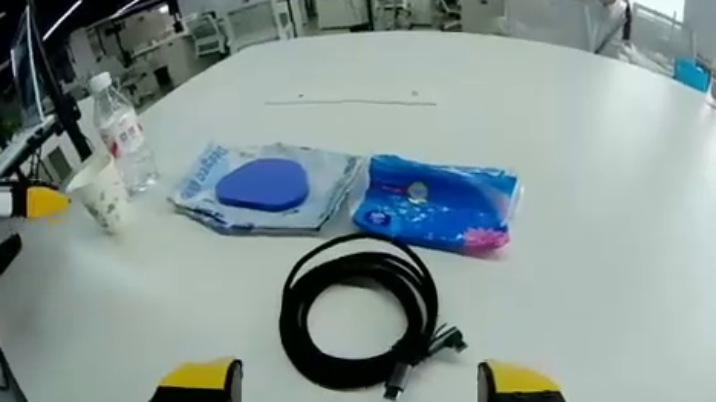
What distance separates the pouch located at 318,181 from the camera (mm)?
It's about 319 millimeters away.

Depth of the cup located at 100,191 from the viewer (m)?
About 0.287 meters.

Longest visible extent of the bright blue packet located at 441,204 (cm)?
around 13.0 centimeters

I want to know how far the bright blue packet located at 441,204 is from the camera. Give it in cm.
The depth is 27.2 centimeters.

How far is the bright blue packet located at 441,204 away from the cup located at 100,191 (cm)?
Looks like 37.2 centimeters.

